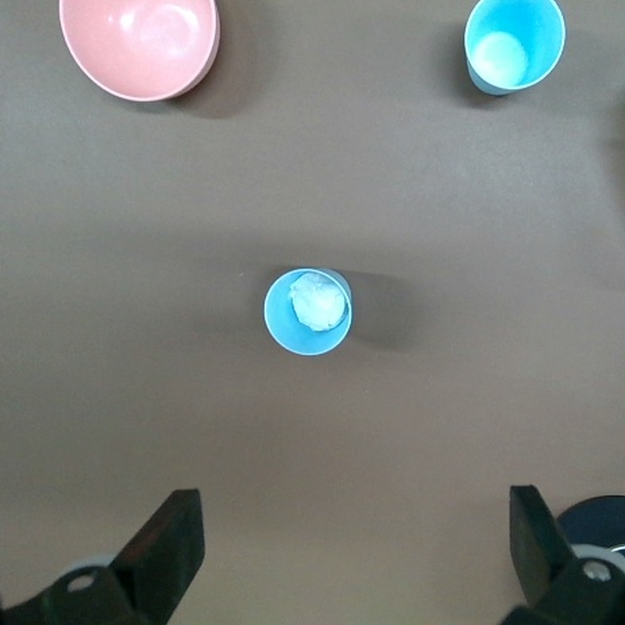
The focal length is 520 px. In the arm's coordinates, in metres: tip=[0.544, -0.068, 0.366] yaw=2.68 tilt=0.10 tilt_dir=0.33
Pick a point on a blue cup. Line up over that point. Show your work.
Blue cup: pixel (516, 27)
Where the gripper would land: (404, 293)
Offset right in the image ≈ 0.102 m
Offset up in the image ≈ 0.239 m
Image right, in the arm's axes = (cos(yaw), sin(yaw)) = (cos(2.68), sin(2.68)) = (-0.895, 0.445)
Image up, in the arm's axes = (-sin(yaw), cos(yaw)) = (-0.445, -0.895)
Move = offset right × image right + offset up × image up = 0.102 × (-0.895, 0.445) + 0.239 × (-0.445, -0.895) = (-0.198, -0.169) m
Goal = tip + move = (0.544, -0.068) + (-0.198, -0.169) = (0.346, -0.237) m
Length of the move = √((-0.198)² + (-0.169)²) = 0.260 m
Lined up already (within 0.02 m)? 0.260 ≥ 0.02, so no
